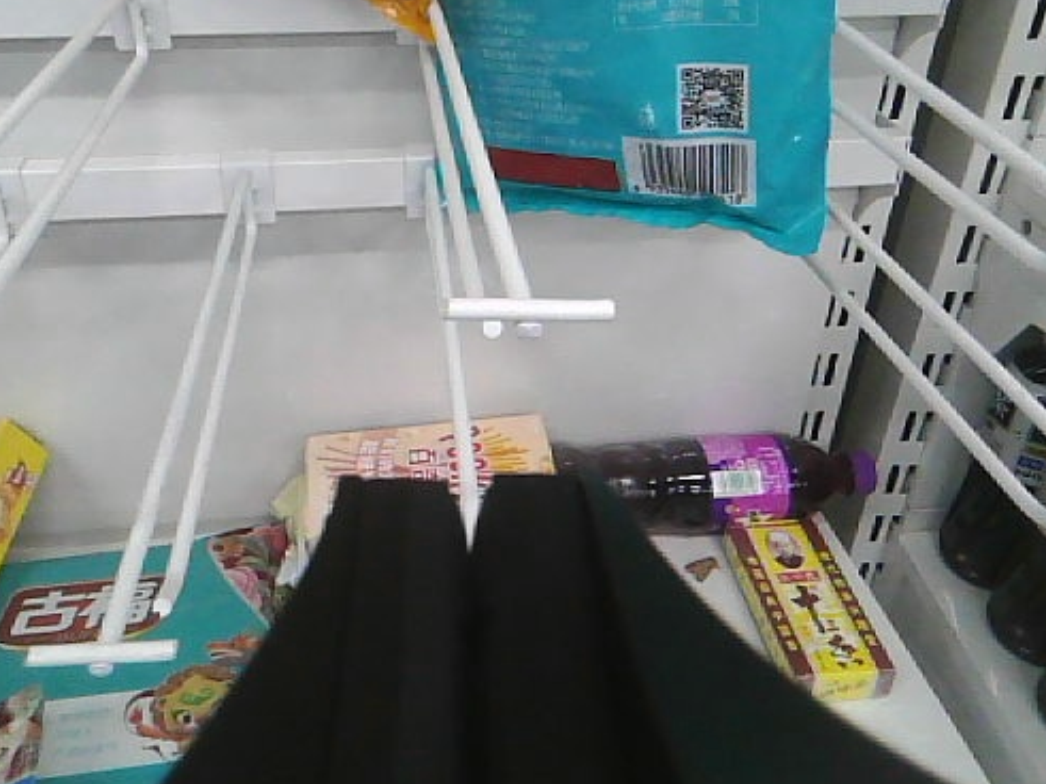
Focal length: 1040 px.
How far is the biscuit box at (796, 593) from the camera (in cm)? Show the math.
Actual size ≈ 11.8 cm
Edge pixels: (760, 523), (850, 697)
Apparent size = √((850 − 760)² + (697 − 523)²) = 196 px
Depth = focal length × actual size ÷ apparent size = 1040 × 11.8 ÷ 196 = 62.6 cm
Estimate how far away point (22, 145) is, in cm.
53.7
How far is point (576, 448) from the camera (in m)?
0.692
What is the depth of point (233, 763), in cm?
7.0
